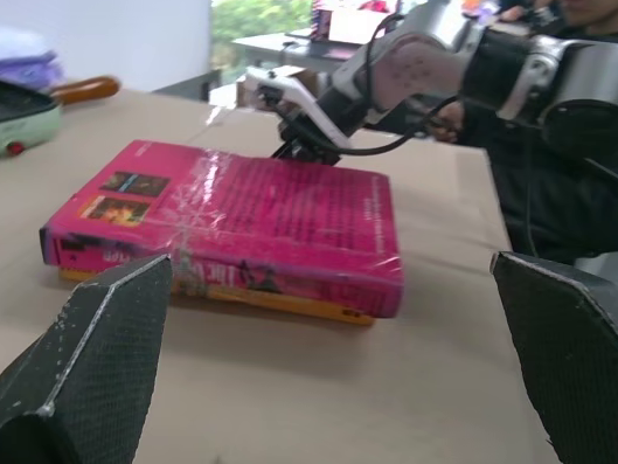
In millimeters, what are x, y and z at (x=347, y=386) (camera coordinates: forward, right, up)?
(274, 23, -92)

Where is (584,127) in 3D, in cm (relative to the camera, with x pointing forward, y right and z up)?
(33.8, 19.8, 7.5)

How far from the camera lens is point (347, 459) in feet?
0.75

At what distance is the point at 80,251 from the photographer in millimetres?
301

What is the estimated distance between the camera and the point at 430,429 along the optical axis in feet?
0.83

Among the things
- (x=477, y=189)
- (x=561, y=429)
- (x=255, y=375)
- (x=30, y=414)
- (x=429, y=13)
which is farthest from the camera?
(x=477, y=189)

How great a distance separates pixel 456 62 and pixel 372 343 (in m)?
0.23

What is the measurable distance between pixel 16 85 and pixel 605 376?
28.65 inches

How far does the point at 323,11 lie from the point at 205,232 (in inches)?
51.01

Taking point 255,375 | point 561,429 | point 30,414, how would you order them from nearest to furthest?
point 30,414
point 561,429
point 255,375

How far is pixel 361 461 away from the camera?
9.04 inches

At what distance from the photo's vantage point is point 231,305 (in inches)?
12.86

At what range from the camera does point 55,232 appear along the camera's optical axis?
0.29 meters

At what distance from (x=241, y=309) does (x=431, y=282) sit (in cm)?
16.1

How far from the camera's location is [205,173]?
0.39 meters

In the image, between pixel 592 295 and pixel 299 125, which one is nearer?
pixel 592 295

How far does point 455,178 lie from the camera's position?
605mm

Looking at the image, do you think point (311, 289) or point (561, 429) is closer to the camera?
point (561, 429)

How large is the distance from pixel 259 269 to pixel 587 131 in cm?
25.4

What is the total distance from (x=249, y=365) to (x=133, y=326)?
0.698 ft

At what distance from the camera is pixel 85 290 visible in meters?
0.07

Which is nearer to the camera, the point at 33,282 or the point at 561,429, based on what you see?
the point at 561,429

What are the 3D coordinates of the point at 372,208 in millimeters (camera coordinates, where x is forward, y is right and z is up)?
(371, 50, 18)
